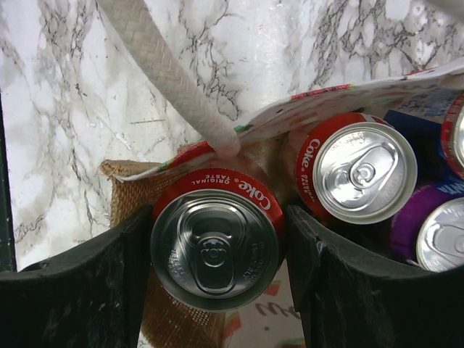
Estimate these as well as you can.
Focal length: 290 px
### How far would my fingertips travel in a straight line to get to the red Coke can @ (214,250)? Answer in millimetres. Digits only.
36

